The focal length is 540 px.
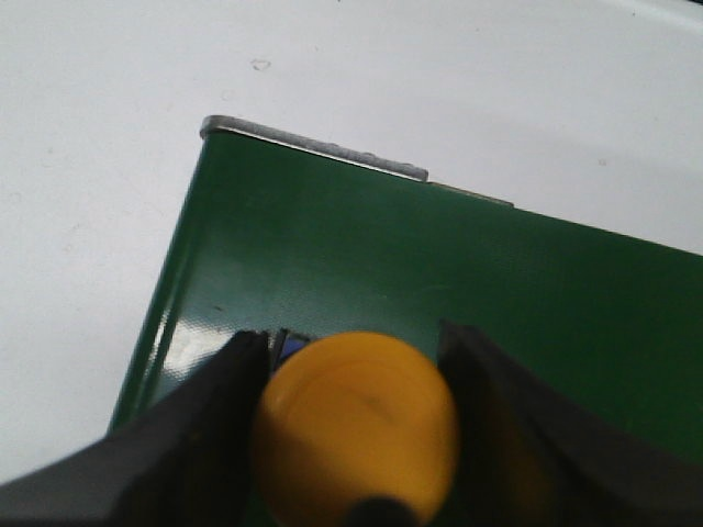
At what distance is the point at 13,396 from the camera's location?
219 mm

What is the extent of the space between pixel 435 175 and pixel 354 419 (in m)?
0.186

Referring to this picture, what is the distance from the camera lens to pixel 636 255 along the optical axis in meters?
0.193

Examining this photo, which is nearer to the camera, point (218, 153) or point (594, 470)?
point (594, 470)

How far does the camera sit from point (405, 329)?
0.579 ft

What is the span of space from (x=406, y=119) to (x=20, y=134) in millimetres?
180

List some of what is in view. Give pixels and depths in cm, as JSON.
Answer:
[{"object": "metal end strip", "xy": [314, 145], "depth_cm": 18.6}, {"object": "yellow button", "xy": [354, 428], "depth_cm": 9.7}]

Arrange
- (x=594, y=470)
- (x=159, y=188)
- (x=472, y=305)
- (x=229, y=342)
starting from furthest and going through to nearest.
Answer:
(x=159, y=188)
(x=472, y=305)
(x=229, y=342)
(x=594, y=470)

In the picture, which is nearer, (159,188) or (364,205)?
(364,205)

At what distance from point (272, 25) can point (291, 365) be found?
0.219 meters

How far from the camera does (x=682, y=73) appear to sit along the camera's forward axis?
0.990 feet

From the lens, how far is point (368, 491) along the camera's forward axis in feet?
0.304

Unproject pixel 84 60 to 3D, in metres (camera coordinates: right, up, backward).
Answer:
(-0.127, 0.085, -0.258)

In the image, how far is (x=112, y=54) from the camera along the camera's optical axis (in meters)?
0.261

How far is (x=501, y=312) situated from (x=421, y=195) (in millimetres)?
48

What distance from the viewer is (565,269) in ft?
0.617

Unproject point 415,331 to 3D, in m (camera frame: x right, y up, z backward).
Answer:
(0.021, -0.030, -0.177)

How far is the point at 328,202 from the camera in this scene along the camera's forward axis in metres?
0.183
